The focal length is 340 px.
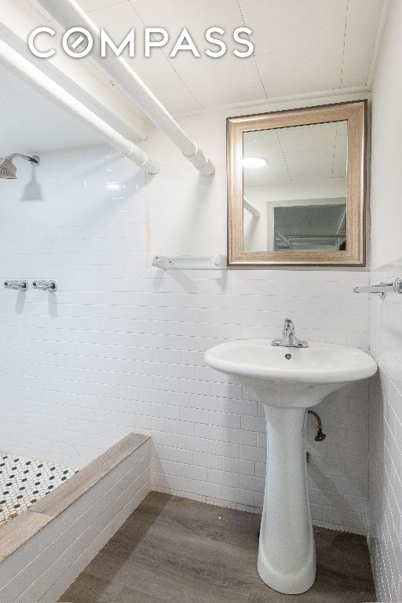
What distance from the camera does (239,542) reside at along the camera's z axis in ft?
5.41

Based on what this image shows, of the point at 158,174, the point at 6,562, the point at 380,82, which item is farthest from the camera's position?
the point at 158,174

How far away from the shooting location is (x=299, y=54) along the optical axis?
1439mm

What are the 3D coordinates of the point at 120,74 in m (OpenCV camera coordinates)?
(-0.26, -0.73, 1.09)

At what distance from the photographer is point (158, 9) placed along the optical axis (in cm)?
120

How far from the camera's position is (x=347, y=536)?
169 cm

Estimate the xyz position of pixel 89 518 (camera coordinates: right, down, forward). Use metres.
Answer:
(-0.50, 0.99, 1.55)

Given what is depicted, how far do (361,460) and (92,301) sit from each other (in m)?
1.74

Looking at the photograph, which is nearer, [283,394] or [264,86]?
[283,394]

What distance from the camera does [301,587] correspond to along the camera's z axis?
1.39 metres

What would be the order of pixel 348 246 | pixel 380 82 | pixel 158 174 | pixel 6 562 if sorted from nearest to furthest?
pixel 6 562 → pixel 380 82 → pixel 348 246 → pixel 158 174

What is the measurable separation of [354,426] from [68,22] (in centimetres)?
192

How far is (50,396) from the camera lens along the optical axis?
7.48 feet

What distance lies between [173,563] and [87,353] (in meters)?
1.22

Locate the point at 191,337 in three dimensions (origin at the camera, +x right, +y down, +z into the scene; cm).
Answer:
(-5, 20, 195)

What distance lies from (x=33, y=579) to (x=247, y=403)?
3.79 feet

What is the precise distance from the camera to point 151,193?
6.55ft

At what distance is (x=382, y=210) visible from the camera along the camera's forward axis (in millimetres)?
1328

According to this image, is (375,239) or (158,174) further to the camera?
(158,174)

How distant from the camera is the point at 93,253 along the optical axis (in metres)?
2.14

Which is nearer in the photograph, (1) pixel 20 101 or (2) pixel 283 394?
(2) pixel 283 394

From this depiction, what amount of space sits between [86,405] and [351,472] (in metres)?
1.57

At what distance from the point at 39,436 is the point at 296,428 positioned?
179 centimetres
